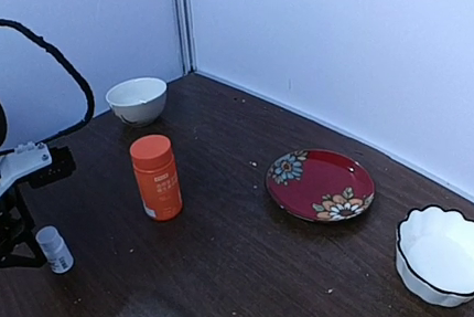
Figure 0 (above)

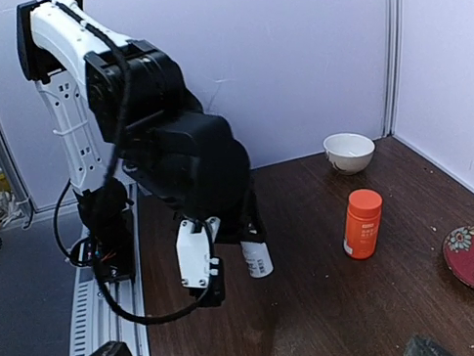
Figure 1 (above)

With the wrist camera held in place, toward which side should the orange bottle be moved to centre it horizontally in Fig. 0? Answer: right
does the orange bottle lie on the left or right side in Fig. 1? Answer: right
